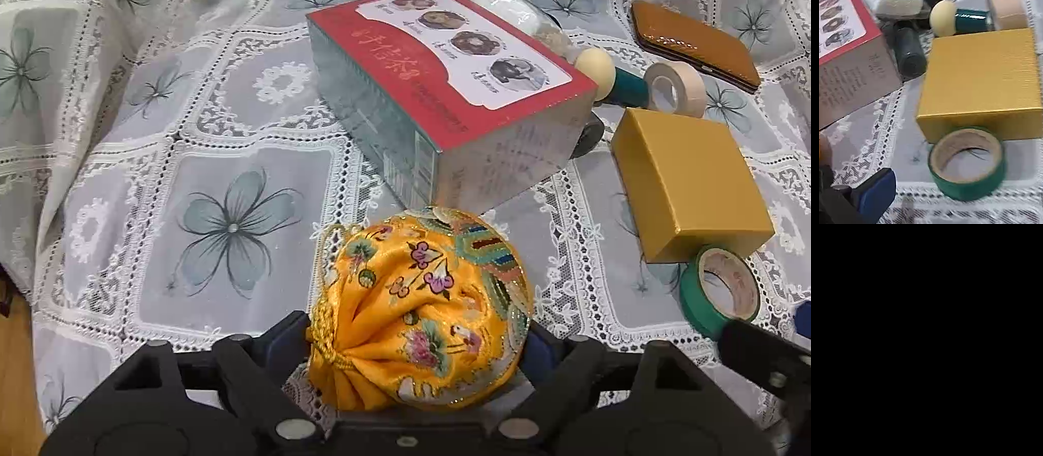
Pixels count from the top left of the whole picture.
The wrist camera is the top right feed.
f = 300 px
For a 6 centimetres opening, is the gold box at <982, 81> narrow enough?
No.
